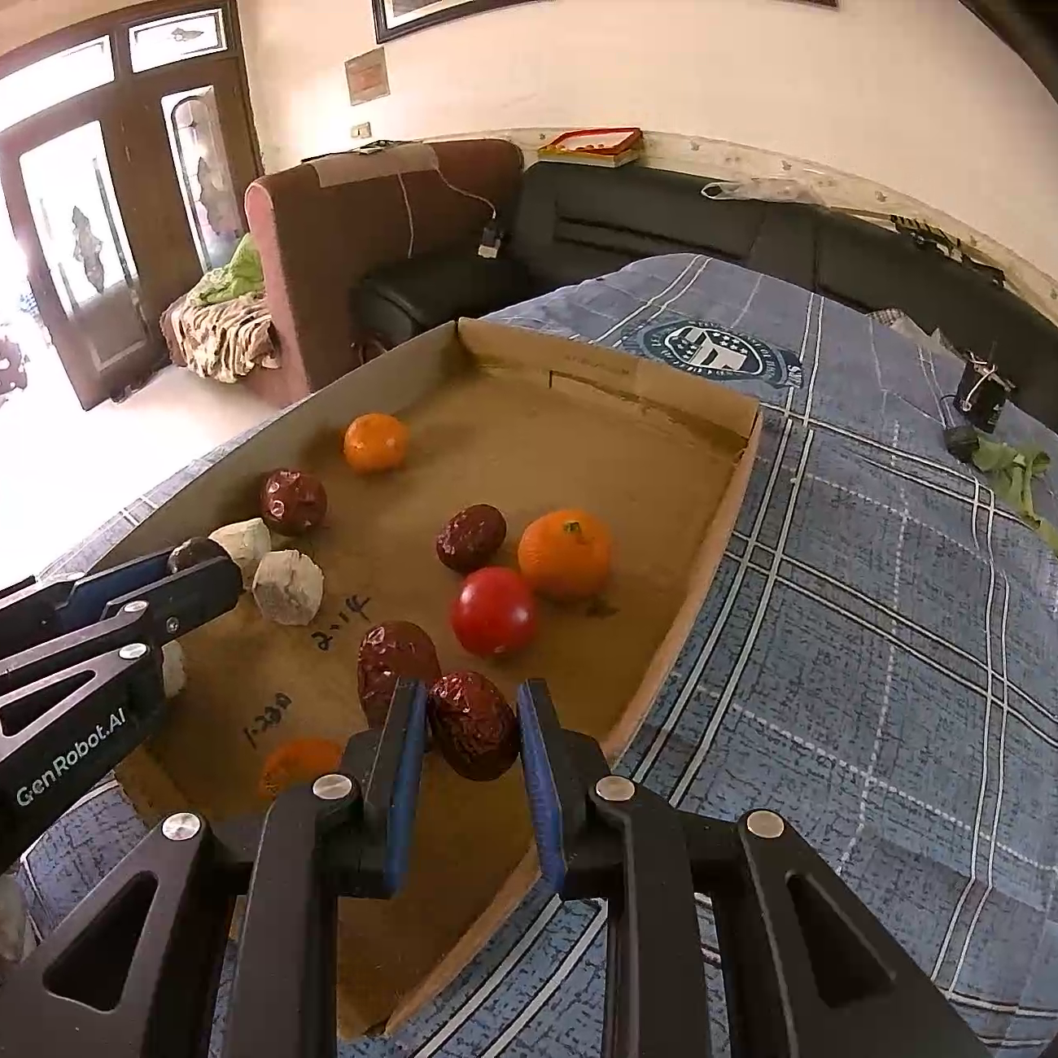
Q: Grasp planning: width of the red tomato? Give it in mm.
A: roughly 28 millimetres
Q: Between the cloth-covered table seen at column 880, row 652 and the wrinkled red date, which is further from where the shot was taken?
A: the cloth-covered table
